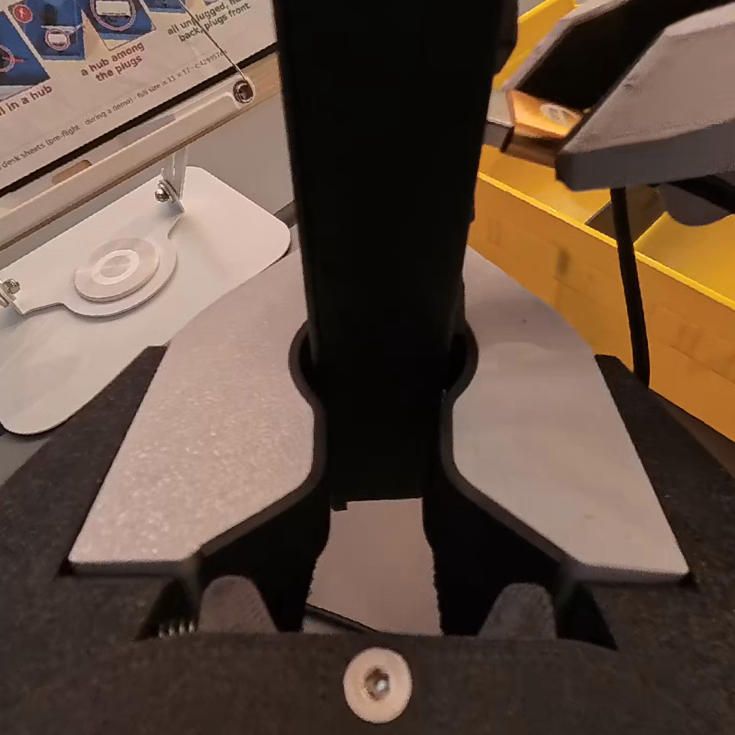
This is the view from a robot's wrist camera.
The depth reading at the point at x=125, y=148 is 11 inches.
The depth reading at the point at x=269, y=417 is 3 inches.
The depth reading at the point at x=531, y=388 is 3 inches.
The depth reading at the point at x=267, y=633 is 2 inches.
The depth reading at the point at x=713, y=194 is 4 inches.
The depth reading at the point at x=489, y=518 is 3 inches.
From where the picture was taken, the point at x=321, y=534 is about 3 inches away.
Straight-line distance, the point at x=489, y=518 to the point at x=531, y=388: 1 inch.
